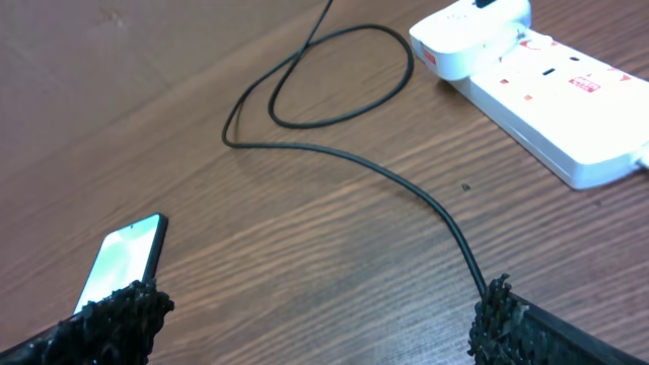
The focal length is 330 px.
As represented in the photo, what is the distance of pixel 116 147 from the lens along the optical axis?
0.49 metres

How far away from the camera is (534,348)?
0.07 meters

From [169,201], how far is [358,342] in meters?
0.25

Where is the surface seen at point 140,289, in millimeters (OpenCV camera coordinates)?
(-47, 28, 85)

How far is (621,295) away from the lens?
143 millimetres

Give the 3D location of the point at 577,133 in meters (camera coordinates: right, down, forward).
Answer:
(0.135, -0.025, 0.172)

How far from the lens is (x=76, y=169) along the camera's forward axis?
49.9 centimetres

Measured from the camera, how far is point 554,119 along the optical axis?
18.2cm

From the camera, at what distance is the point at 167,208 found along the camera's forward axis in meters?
0.33

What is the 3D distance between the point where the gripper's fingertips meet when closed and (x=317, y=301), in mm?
112

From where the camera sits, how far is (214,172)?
13.22 inches

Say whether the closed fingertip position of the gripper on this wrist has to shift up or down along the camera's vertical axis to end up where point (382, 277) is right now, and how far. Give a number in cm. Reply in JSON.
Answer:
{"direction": "down", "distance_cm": 2.2}

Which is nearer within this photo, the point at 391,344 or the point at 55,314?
the point at 391,344

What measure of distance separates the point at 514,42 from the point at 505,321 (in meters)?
0.21

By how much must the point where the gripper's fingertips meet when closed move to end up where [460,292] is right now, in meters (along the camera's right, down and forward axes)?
(0.073, 0.023, 0.075)

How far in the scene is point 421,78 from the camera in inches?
11.55

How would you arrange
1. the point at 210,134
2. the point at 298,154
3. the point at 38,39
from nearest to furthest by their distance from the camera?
the point at 298,154 → the point at 210,134 → the point at 38,39

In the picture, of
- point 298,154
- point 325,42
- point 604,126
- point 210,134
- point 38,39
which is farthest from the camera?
point 38,39

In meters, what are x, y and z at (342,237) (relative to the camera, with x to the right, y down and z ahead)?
(0.014, 0.038, 0.222)

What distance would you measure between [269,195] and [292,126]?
0.270ft

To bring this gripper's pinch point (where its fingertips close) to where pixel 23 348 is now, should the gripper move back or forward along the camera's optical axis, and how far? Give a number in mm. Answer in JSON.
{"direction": "back", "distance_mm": 37}

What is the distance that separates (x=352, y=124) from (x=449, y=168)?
0.10 metres

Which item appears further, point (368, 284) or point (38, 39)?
point (38, 39)

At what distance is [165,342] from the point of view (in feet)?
0.75

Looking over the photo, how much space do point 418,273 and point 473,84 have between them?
0.14m

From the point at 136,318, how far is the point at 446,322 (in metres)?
0.14

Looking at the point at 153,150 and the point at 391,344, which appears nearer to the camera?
the point at 391,344
